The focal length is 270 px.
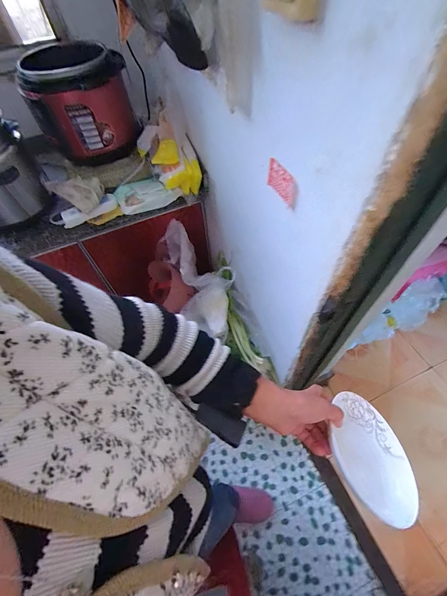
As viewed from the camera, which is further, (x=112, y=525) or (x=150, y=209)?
(x=150, y=209)

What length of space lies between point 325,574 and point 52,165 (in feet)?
5.857

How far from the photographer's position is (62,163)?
3.138 ft

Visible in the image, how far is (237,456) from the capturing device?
45.41 inches

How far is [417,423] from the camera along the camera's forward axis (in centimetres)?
119.9

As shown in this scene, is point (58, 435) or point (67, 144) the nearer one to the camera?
point (58, 435)

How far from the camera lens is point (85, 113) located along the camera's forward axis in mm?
741

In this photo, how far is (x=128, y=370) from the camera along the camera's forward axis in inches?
8.47

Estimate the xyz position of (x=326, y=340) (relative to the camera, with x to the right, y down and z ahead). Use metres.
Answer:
(0.228, 0.094, 0.598)

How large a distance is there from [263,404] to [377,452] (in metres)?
0.247

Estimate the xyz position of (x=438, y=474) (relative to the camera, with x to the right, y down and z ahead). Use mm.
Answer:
(864, 712, 1082)

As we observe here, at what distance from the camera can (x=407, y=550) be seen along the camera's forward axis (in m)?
0.960

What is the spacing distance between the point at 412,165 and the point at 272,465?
120.1cm

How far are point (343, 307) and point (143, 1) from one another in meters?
0.642

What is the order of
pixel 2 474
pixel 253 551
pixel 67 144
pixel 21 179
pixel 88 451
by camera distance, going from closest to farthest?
pixel 2 474 → pixel 88 451 → pixel 21 179 → pixel 67 144 → pixel 253 551

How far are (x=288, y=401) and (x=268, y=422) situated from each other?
0.127ft

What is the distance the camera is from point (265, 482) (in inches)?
43.46

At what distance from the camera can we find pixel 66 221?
83.9 centimetres

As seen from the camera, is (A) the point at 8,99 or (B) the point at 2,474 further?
(A) the point at 8,99

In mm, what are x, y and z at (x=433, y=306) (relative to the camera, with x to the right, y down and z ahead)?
(706, 31, 919)

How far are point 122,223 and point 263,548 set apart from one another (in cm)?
128.0

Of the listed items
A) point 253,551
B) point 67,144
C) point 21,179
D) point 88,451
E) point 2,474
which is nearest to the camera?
point 2,474

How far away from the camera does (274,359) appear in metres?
0.915
